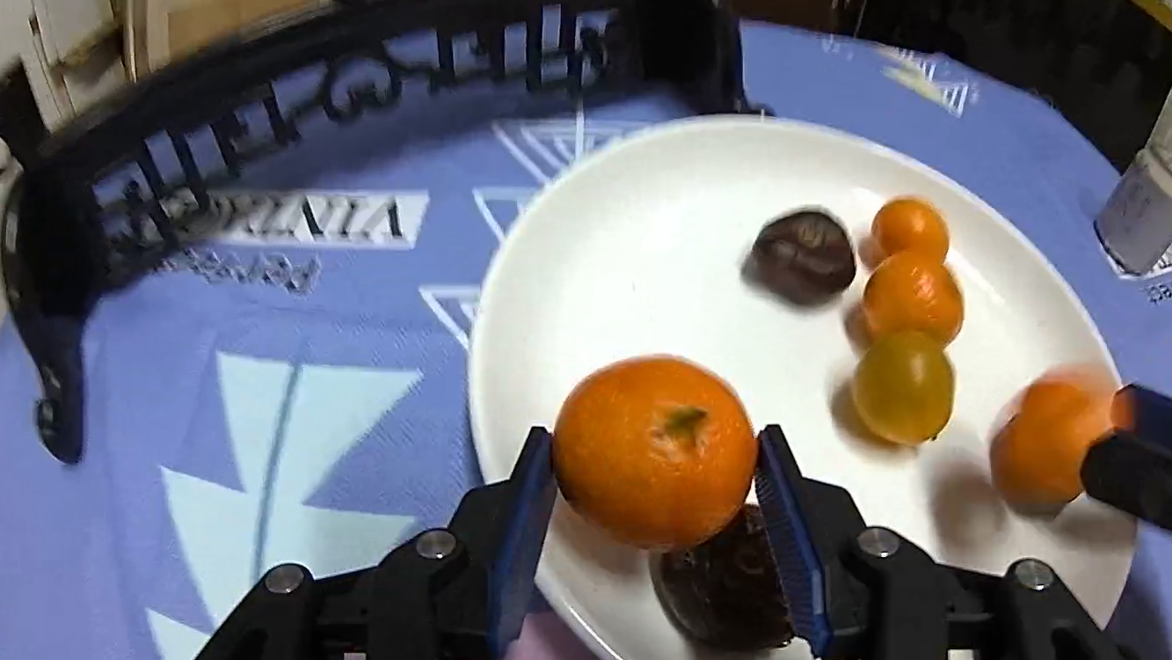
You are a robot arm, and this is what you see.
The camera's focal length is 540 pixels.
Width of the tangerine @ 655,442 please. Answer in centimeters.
4.3 cm.
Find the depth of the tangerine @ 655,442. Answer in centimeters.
10.0 cm.
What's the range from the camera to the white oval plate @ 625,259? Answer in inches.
7.9 in.
